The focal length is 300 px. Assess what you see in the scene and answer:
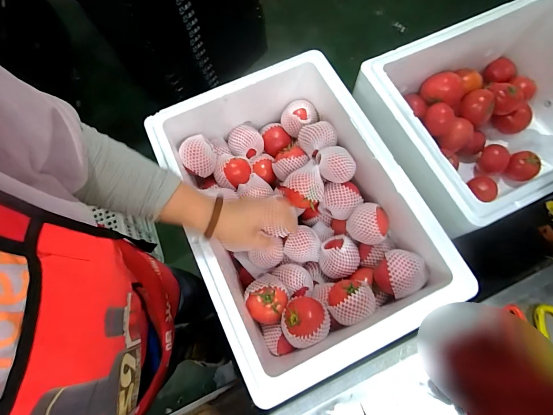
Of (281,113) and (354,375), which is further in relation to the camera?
(281,113)

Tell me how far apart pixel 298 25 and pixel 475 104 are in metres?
1.378

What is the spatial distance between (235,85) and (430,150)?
361 millimetres

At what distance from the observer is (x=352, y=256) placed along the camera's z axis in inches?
21.95

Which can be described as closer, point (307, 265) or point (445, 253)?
point (445, 253)

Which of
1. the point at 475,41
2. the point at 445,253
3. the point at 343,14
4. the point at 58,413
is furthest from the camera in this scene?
the point at 343,14

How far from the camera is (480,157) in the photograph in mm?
719

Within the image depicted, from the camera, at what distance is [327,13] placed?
5.583 feet

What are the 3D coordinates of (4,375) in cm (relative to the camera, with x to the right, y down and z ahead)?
(-15.0, 9.3, 16.7)

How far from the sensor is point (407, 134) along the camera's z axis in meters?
0.528

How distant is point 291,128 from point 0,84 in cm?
51.6

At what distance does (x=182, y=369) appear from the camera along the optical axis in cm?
124.9

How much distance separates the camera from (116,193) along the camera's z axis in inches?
14.65

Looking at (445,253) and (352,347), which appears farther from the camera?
(445,253)

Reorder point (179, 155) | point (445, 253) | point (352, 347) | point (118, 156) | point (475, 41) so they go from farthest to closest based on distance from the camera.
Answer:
point (475, 41) > point (179, 155) > point (445, 253) > point (352, 347) > point (118, 156)

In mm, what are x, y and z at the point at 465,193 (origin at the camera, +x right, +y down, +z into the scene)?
(303, -23, 485)

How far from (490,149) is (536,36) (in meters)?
0.277

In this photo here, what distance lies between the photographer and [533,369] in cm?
37.7

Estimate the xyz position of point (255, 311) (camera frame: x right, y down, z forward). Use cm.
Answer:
(-3.7, 18.5, 53.9)

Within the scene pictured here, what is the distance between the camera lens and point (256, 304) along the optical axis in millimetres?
538

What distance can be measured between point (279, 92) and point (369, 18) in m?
1.514

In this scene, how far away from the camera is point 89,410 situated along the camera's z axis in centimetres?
20.7
